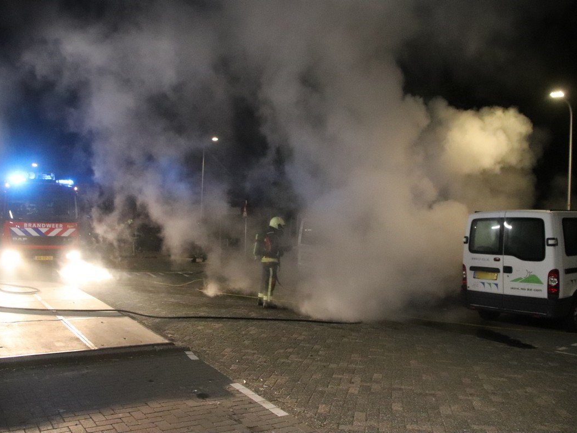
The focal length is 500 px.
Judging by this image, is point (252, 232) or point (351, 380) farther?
point (252, 232)

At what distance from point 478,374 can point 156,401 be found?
11.9 ft

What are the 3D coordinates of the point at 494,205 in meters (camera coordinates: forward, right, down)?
(11.98, 4.95, -0.27)

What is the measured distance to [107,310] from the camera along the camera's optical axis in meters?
8.23

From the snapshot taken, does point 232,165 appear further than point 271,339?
Yes

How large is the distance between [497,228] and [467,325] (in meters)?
1.82

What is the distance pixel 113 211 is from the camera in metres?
18.2

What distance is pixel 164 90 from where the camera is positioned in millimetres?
12738

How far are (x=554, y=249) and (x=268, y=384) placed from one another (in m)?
5.45

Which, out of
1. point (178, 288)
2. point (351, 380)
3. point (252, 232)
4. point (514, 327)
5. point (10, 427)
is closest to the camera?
point (10, 427)

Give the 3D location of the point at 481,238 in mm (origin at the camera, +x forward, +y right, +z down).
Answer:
(9126, 3527, 404)

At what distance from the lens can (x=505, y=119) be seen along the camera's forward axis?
33.6ft

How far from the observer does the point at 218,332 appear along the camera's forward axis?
24.5 ft

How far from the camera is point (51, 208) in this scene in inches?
537

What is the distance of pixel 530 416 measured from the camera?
4.59 meters

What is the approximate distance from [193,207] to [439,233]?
930 centimetres

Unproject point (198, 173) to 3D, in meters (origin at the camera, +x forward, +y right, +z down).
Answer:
(18.60, -3.36, -1.61)

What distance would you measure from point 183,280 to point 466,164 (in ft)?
27.1

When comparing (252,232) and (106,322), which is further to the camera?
(252,232)

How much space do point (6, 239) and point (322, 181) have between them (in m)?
8.78

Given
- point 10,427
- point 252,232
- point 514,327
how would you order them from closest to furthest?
point 10,427, point 514,327, point 252,232

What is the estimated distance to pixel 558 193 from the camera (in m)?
18.2

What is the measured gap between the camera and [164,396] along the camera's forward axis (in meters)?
4.80
